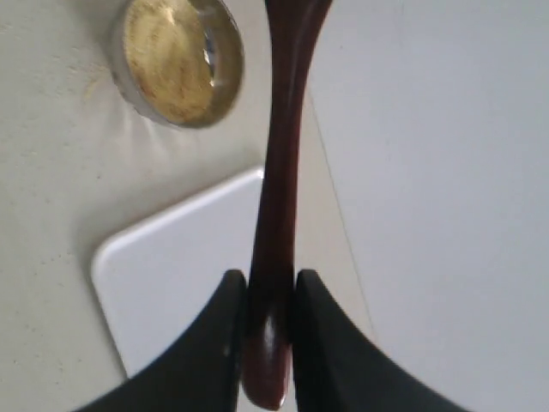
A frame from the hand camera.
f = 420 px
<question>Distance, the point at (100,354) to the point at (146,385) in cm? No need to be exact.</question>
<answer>about 38 cm</answer>
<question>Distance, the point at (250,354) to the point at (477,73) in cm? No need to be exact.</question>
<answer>about 47 cm</answer>
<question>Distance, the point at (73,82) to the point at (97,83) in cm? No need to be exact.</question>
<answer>about 2 cm</answer>
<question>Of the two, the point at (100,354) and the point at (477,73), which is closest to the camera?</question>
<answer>the point at (100,354)</answer>
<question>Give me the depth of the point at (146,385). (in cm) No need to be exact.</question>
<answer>about 7 cm</answer>
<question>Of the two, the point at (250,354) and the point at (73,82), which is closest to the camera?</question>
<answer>the point at (250,354)</answer>
